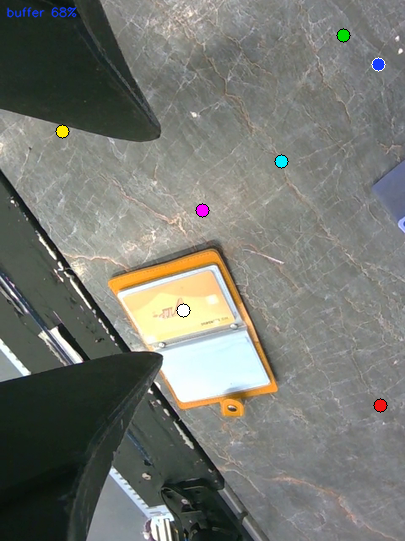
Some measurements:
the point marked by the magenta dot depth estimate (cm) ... 28.0
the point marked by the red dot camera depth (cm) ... 35.3
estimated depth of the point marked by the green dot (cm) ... 21.2
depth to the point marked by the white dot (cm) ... 31.6
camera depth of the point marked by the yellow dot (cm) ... 26.5
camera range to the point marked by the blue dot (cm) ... 21.6
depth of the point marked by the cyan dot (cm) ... 25.4
